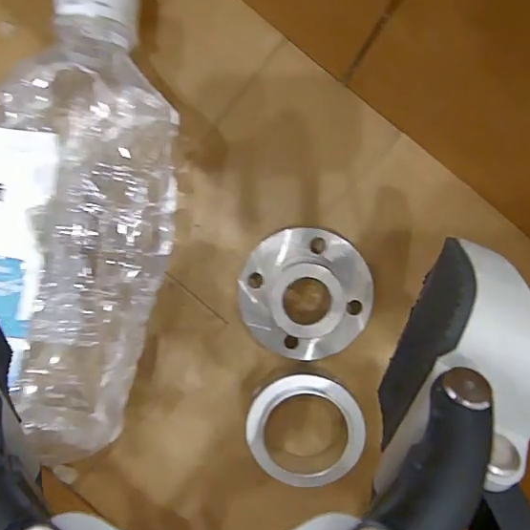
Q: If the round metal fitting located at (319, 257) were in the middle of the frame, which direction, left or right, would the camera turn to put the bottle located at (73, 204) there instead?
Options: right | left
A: left
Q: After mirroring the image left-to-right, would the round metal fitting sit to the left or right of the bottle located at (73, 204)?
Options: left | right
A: left
